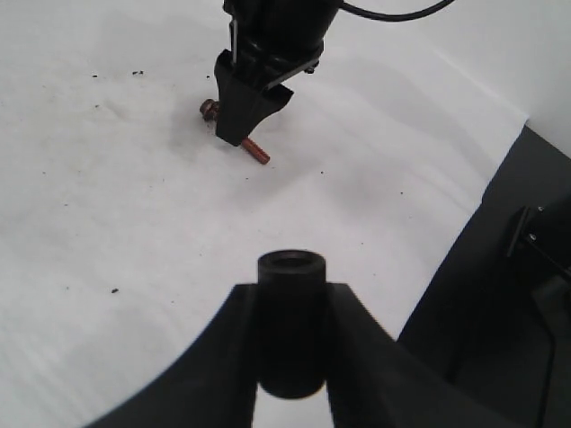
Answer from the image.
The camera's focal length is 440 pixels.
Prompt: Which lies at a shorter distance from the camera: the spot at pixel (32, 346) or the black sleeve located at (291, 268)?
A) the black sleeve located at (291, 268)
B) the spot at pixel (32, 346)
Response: A

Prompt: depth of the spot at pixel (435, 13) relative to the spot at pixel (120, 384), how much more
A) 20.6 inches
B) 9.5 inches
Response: A

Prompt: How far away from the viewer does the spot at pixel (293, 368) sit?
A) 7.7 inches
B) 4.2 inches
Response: B

